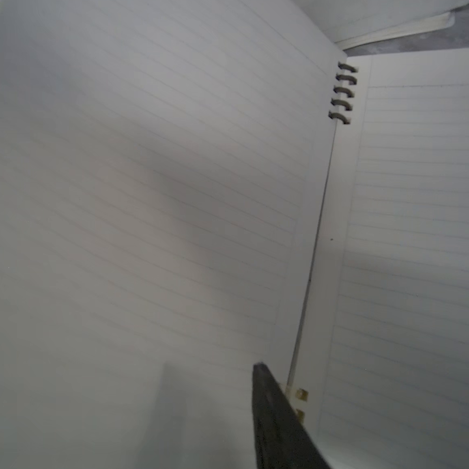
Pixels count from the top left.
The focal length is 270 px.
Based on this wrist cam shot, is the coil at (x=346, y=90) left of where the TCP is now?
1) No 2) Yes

1) No

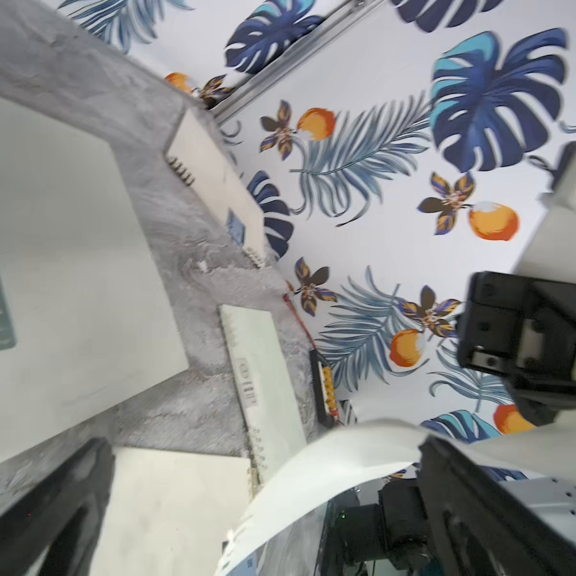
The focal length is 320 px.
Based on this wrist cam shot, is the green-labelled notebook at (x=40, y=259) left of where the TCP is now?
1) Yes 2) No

1) Yes

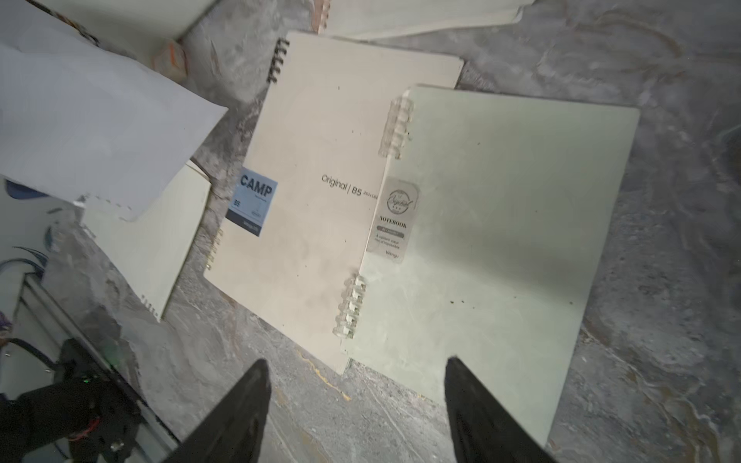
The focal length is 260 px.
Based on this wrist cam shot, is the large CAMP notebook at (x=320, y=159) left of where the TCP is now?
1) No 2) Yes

2) Yes

